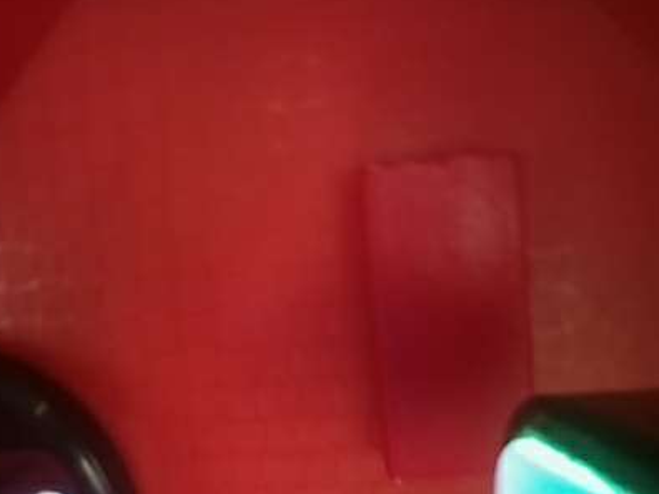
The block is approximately 2.9 centimeters in width.
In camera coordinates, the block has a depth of 10.2 centimeters.
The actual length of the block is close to 6.0 centimeters.
